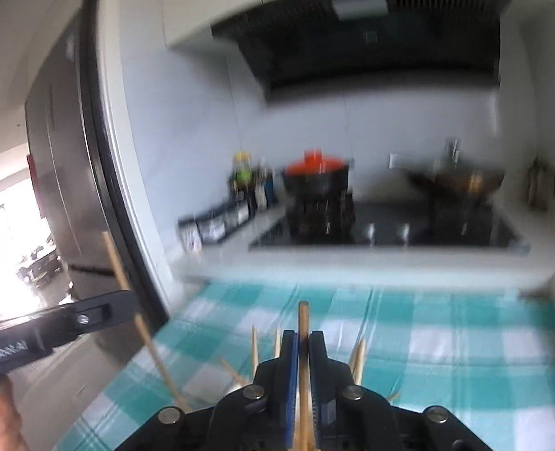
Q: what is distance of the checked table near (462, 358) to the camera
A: The distance between the lens and the checked table near (462, 358) is 321 mm.
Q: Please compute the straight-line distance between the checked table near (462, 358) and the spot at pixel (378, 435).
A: The checked table near (462, 358) and the spot at pixel (378, 435) sit about 406 mm from each other.
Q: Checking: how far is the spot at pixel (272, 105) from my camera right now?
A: In this image, the depth of the spot at pixel (272, 105) is roughly 1097 mm.
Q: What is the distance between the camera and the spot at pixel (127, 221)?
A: In this image, the depth of the spot at pixel (127, 221) is roughly 727 mm.
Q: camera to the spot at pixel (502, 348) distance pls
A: In this image, the depth of the spot at pixel (502, 348) is roughly 301 mm.
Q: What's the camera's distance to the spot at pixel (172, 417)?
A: The distance between the lens and the spot at pixel (172, 417) is 58 mm.
